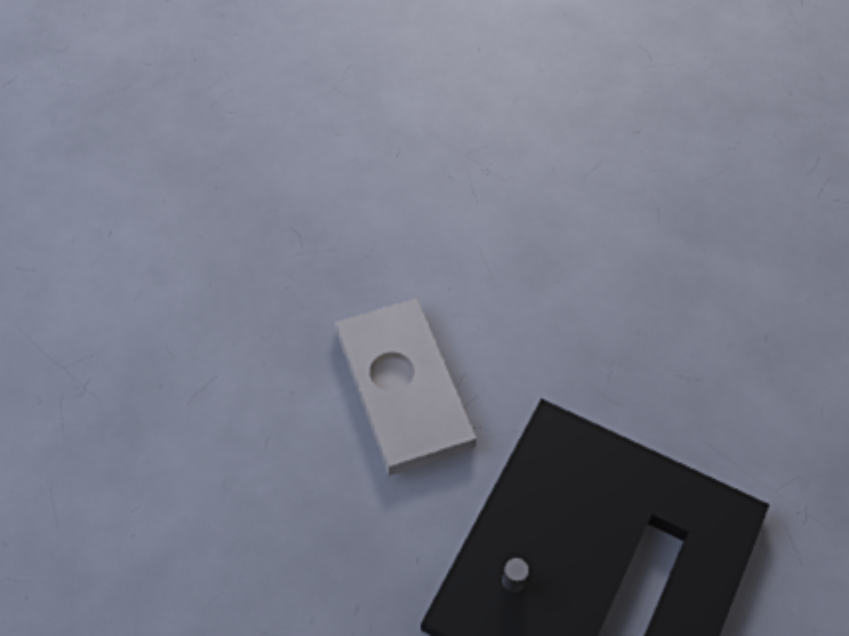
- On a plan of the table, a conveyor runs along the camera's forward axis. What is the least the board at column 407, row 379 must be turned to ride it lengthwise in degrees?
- 21 degrees
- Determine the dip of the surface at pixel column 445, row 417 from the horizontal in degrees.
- 0 degrees
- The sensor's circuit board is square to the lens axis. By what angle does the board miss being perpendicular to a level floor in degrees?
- 58 degrees
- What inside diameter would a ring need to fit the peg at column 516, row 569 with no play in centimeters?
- 1 cm
